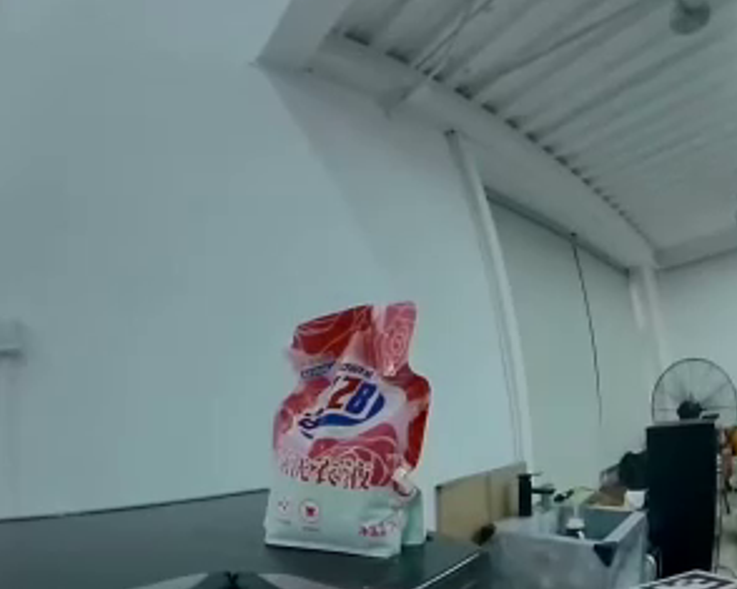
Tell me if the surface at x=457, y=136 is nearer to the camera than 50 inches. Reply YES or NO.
NO
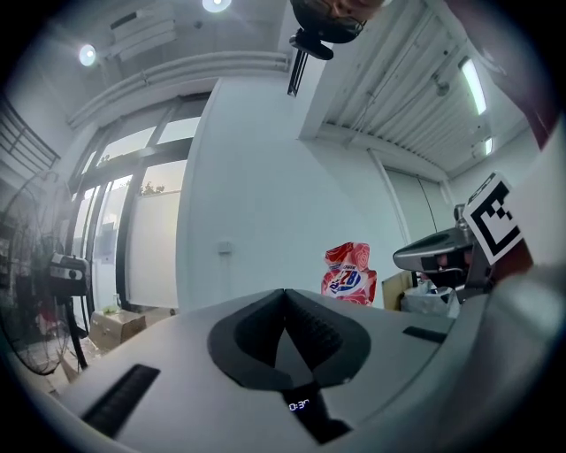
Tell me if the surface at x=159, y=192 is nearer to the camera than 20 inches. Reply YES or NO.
NO
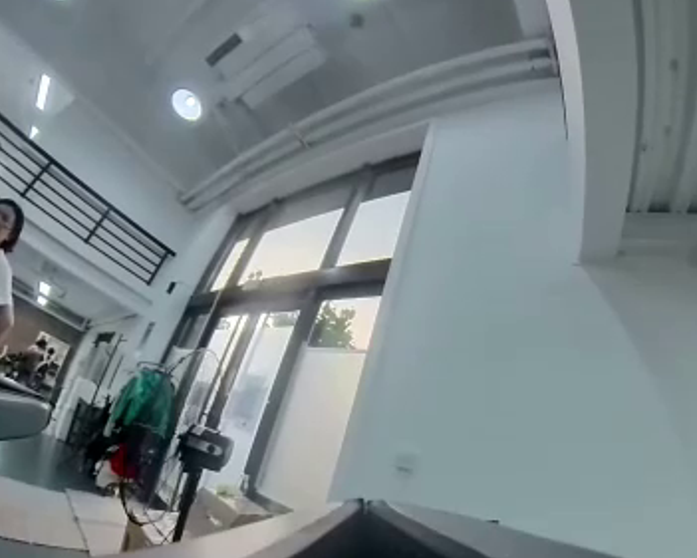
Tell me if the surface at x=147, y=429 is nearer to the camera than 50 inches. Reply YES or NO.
NO
